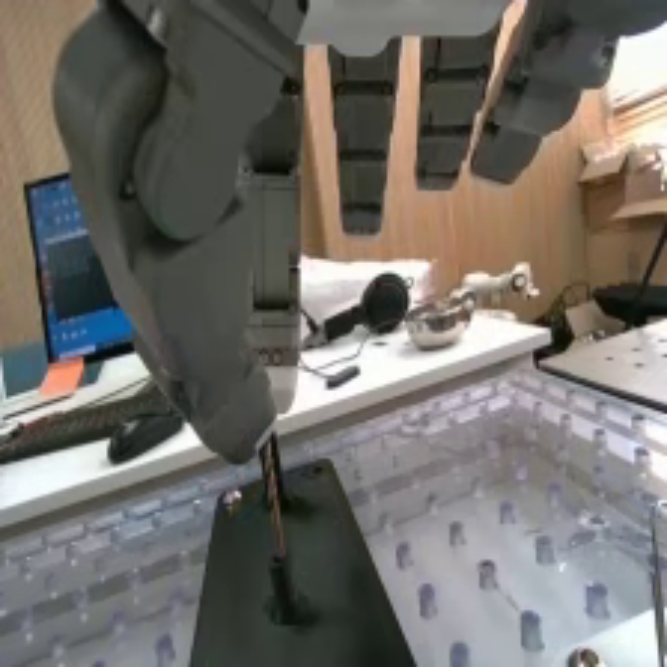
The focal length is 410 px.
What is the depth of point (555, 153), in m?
2.80
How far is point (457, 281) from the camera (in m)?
2.68
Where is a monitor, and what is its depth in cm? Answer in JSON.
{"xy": [81, 317], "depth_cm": 88.6}
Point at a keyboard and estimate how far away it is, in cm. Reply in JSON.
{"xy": [81, 424], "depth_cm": 73.9}
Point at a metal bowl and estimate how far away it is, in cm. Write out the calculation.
Location: (433, 326)
Opposite edges: (412, 332), (472, 313)
Size in the image = sqrt((472 - 412)^2 + (332 - 313)^2) = 63 px
Physical size ≈ 11.7 cm
Distance from the camera = focal length * physical size / size in the image = 410 * 11.7 / 63 = 76.1 cm
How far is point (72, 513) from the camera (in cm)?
54.2
